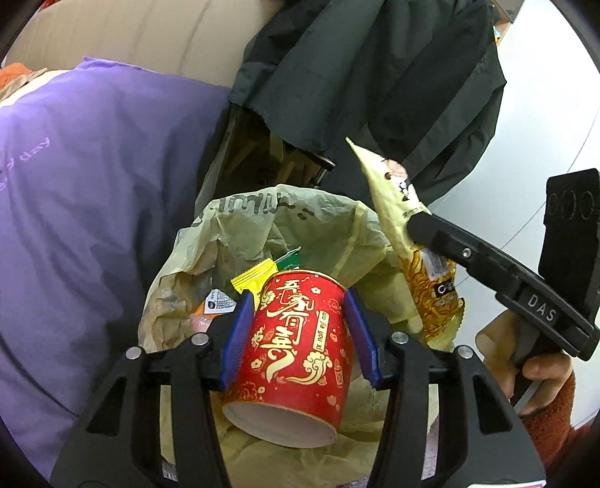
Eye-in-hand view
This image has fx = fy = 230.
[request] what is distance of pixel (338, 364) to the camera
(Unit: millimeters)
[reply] 89 millimeters
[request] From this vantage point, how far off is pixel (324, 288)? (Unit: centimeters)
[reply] 12.2 centimeters
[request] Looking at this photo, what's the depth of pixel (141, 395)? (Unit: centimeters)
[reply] 4.6 centimeters
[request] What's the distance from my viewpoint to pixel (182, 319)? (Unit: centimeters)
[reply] 12.4 centimeters
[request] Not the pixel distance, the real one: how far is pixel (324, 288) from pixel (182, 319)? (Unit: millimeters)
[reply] 89 millimeters
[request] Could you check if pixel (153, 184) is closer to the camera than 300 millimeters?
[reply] yep
